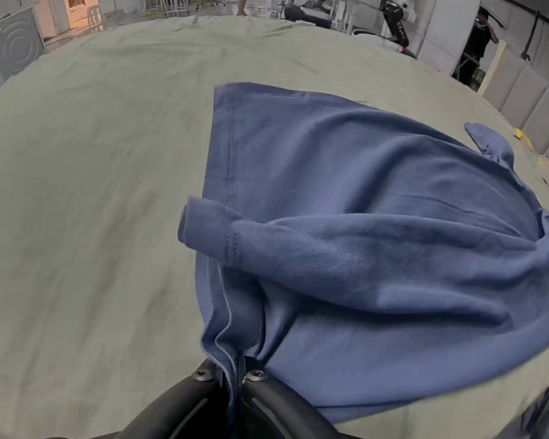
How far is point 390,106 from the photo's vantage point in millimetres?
327

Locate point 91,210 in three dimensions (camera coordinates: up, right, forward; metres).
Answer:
(0.011, -0.126, 0.138)

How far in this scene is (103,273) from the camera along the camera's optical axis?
11.8cm

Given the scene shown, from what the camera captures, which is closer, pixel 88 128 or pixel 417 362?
pixel 417 362

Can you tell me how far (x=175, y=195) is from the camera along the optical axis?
15.8cm

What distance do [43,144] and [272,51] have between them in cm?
39.7

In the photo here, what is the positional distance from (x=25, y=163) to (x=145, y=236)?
0.606 ft

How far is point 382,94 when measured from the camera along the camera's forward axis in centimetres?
35.3

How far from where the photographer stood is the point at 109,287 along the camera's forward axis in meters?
0.115

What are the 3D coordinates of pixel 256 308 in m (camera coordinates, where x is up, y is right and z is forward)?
(-0.046, -0.009, 0.120)

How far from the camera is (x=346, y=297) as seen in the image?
0.432 ft

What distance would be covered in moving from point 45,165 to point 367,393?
31.7 cm

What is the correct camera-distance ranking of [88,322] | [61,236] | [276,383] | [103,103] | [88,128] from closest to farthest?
[276,383] < [88,322] < [61,236] < [88,128] < [103,103]

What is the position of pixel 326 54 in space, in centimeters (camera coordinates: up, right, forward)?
(35.7, 12.5, 45.2)

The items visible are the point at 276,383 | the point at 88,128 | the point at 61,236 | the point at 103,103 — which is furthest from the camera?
the point at 103,103

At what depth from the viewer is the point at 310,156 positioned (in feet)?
0.648

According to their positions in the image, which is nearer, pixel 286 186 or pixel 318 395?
pixel 318 395

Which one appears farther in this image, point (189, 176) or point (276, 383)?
point (189, 176)

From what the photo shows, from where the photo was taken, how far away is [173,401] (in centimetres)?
5.9

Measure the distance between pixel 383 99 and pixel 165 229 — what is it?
36.6cm

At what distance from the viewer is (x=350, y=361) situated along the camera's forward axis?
0.124m

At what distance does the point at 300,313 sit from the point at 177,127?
18.7 centimetres

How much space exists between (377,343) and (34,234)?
0.826ft
